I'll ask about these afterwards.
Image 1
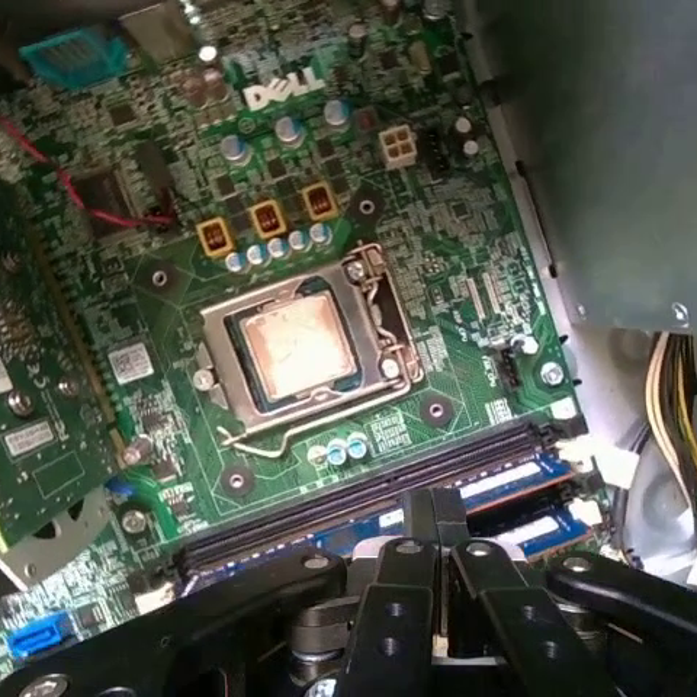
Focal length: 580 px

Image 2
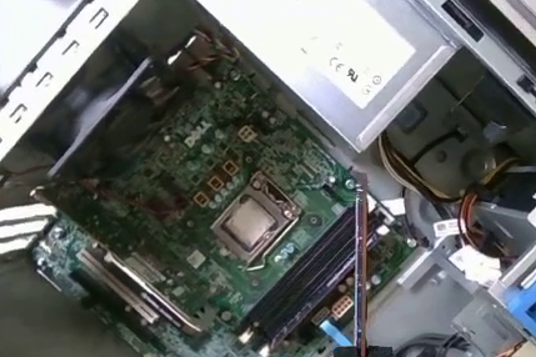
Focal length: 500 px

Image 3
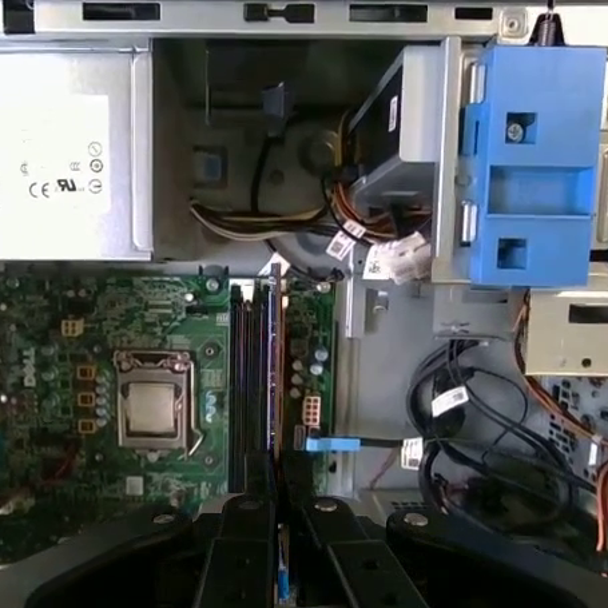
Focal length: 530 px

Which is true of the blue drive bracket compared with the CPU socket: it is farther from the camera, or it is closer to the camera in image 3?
Closer
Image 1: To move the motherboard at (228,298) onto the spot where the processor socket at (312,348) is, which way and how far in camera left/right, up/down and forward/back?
Right 2.9 cm, then down 1.7 cm, then back 0.0 cm
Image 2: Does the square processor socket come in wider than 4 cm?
Yes
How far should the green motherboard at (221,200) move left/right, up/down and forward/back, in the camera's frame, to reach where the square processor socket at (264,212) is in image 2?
Right 3.5 cm, then down 1.0 cm, then forward 0.3 cm
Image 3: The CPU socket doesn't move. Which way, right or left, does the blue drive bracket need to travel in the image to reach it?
Left
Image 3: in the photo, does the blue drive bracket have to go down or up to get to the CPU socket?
Down
